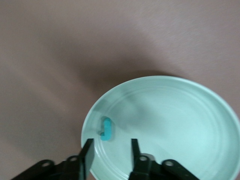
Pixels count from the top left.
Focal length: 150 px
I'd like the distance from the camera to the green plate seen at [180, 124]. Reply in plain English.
The camera sees the green plate seen at [180, 124] at a depth of 0.190 meters.

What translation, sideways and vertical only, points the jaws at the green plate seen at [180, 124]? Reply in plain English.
For a straight-on approach to the green plate seen at [180, 124], shift the end effector 0.088 meters to the right and 0.018 meters up.

